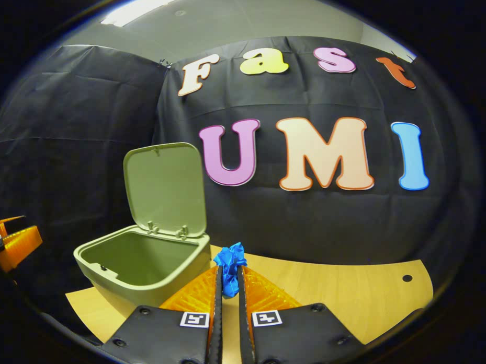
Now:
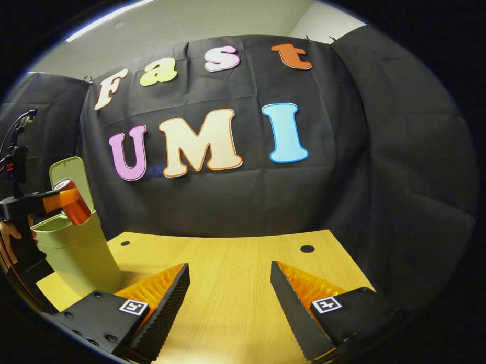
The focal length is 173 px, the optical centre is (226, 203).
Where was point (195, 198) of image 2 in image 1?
[314, 218]
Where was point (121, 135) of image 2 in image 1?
[220, 128]
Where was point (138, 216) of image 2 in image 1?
[227, 230]
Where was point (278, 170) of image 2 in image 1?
[403, 198]
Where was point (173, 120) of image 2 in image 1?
[296, 120]
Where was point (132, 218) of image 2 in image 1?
[218, 230]
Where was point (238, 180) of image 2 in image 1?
[364, 205]
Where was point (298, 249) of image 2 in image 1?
[401, 280]
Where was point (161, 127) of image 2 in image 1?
[279, 125]
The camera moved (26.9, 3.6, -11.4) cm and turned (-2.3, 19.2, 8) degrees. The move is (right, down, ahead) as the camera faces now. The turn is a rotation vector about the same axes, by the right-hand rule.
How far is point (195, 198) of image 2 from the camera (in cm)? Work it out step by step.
Same point in image 1: (314, 218)
Lens distortion: too large to triangulate
Depth ≈ 78.9 cm
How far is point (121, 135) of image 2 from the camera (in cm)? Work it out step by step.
Same point in image 1: (220, 128)
Lens distortion: too large to triangulate
Depth ≈ 75.7 cm
